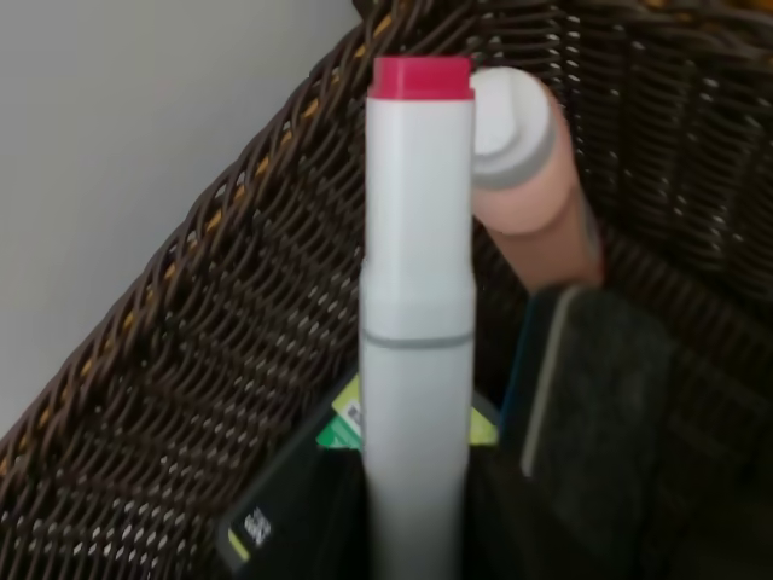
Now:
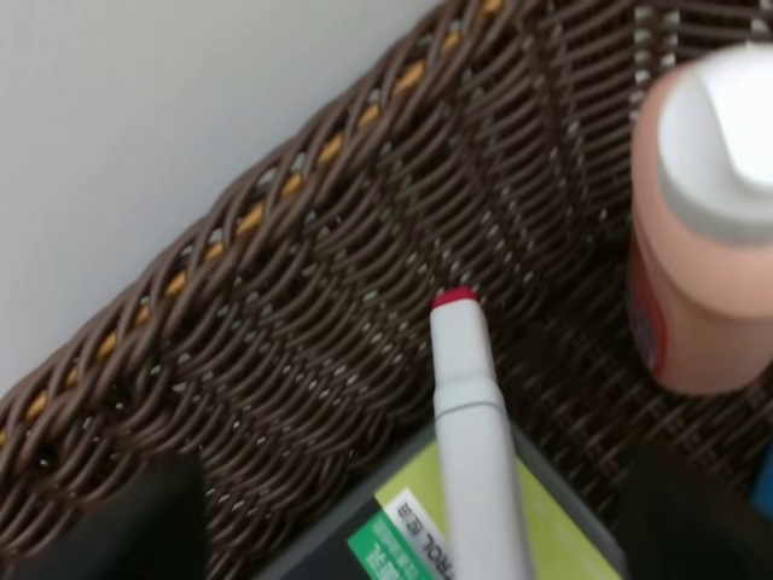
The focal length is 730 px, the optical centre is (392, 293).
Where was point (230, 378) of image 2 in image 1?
[219, 334]
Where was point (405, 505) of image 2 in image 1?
[352, 408]
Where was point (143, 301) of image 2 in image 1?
[147, 287]
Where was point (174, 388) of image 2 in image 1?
[179, 346]
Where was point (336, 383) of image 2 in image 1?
[299, 333]
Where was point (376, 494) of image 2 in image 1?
[333, 404]
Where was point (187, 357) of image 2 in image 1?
[184, 322]
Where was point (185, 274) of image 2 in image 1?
[172, 264]
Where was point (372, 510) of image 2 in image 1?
[331, 415]
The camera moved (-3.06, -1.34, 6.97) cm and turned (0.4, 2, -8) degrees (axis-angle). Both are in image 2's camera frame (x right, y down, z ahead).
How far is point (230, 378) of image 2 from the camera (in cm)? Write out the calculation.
Match in image 1: (219, 334)
Lens distortion: small
With the camera's turn undone = (219, 334) rotated by (-0.4, -2, 8) degrees = (187, 313)
Parallax in y = 313 - 378 = -65 px
Pixels from centre = 313 - 293 = 20 px
Depth = (focal length * move down - pixels from centre * move ahead) / parallax = (730 * (-1.34) - 20 * 6.97) / (-65) = (-978.2 - 139.4) / (-65) = -1117.6 / (-65) = 17.2 cm
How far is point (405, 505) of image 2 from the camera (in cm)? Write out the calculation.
Match in image 1: (352, 408)
Lens distortion: small
With the camera's turn undone = (352, 408) rotated by (-0.4, -2, 8) degrees = (310, 405)
Parallax in y = 405 - 505 = -100 px
Pixels from centre = 405 - 293 = 112 px
Depth = (focal length * move down - pixels from centre * move ahead) / parallax = (730 * (-1.34) - 112 * 6.97) / (-100) = (-978.2 - 780.64) / (-100) = -1758.84 / (-100) = 17.6 cm
